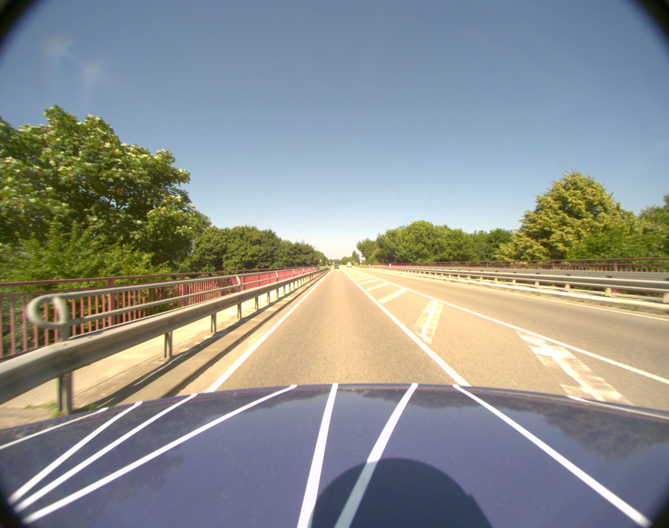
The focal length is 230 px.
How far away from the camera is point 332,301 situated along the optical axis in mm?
10590

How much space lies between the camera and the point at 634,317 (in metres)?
6.12

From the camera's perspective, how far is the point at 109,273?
5493mm

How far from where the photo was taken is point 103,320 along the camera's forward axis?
523cm

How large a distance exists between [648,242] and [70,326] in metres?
20.3

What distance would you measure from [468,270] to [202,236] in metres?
48.6

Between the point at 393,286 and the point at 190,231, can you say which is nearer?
the point at 190,231

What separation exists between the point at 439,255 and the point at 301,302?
55666 mm

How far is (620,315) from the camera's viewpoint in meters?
6.43

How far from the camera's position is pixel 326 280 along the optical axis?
2448 centimetres

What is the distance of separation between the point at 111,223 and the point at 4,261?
218 centimetres

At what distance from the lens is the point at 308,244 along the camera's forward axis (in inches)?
2076

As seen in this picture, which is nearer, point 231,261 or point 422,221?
point 231,261

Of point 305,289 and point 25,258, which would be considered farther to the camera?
point 305,289

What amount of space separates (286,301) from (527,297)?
395 inches

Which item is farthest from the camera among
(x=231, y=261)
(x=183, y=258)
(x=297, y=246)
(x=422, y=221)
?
(x=422, y=221)

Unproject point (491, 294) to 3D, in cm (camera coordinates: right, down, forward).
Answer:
(733, 129, 1105)

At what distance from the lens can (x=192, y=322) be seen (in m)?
4.20

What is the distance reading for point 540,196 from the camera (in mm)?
16536

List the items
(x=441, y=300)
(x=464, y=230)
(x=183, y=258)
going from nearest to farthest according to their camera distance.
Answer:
(x=441, y=300), (x=183, y=258), (x=464, y=230)

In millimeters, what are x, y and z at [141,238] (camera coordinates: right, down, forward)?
(-6204, -905, 7505)

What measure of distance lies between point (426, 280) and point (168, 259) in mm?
18084

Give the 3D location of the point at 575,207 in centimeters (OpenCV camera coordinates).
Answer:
(1417, -348, 1388)
